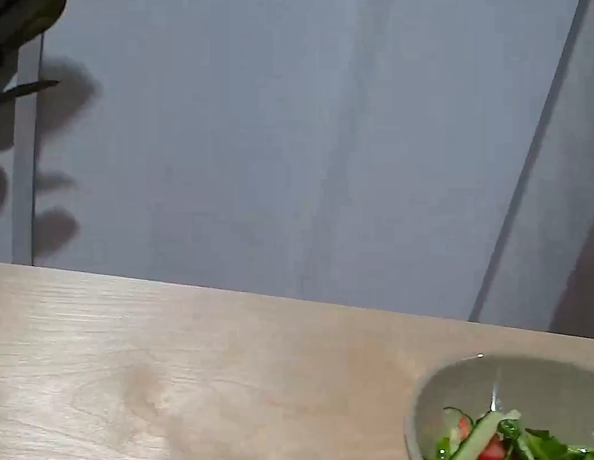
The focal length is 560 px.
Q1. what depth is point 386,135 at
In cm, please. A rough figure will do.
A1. 148 cm.

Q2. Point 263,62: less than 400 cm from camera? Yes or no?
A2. Yes.

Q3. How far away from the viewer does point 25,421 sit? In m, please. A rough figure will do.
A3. 0.31 m.

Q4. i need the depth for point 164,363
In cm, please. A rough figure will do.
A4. 40 cm.

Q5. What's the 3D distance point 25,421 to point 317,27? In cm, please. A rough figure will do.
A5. 142 cm.

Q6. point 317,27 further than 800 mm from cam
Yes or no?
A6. Yes.

